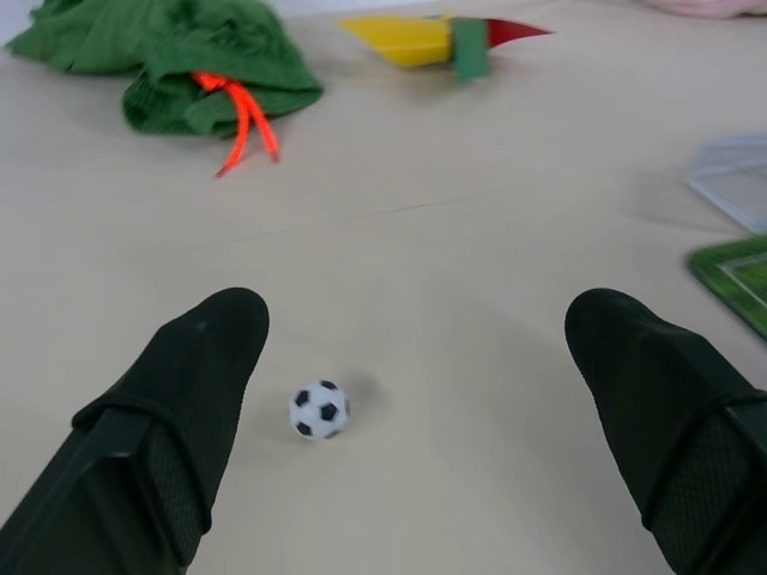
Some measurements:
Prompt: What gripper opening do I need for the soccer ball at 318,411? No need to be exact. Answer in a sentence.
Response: The physical width of the soccer ball at 318,411 comes out to 2 centimeters.

